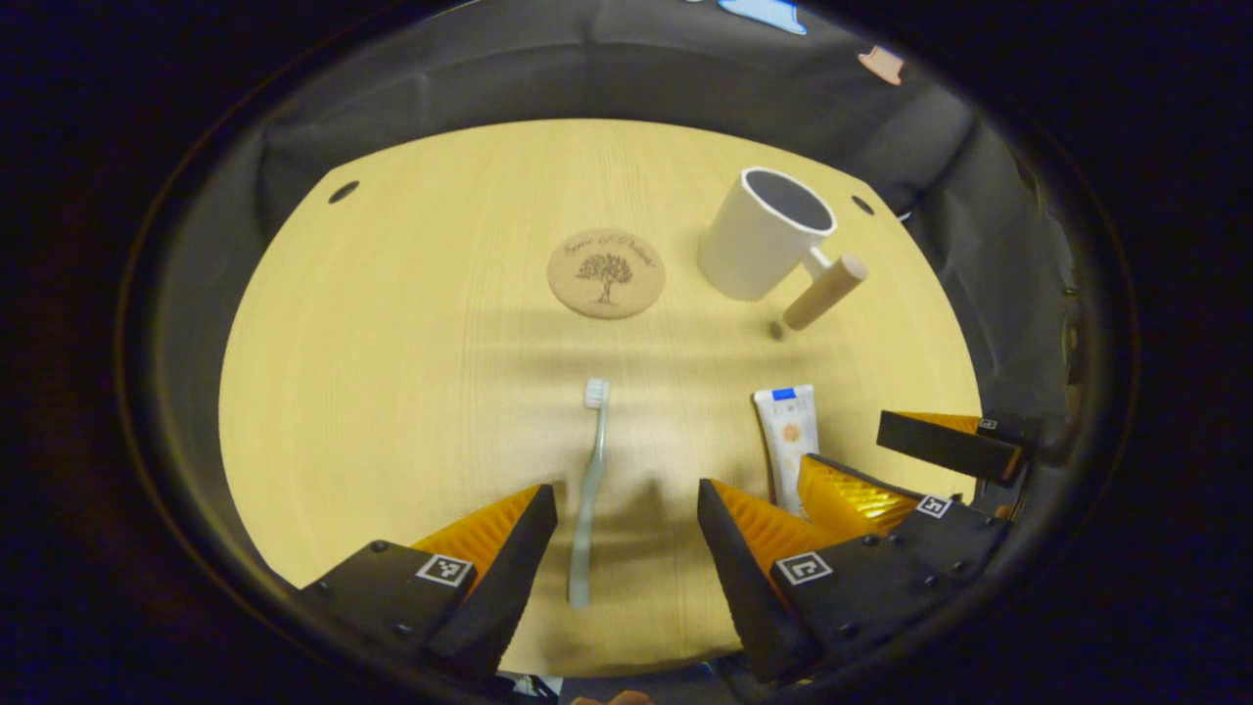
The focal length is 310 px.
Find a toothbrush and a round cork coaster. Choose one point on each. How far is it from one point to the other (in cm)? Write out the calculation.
Toothbrush: pixel (598, 385), depth ≈ 19.4 cm
Round cork coaster: pixel (607, 270), depth ≈ 22.0 cm
Difference across the image ≈ 9.3 cm
Depth difference = 22.0 − 19.4 = 2.6 cm
Distance = √(difference across the image² + depth difference²) = √(9.3² + 2.6²) = 9.7 cm
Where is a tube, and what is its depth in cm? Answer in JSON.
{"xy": [785, 404], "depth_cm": 20.1}
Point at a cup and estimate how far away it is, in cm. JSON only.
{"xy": [771, 226], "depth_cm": 15.9}
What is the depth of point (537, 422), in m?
0.183
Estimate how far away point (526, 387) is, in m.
0.189
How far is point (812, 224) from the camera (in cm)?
17.9
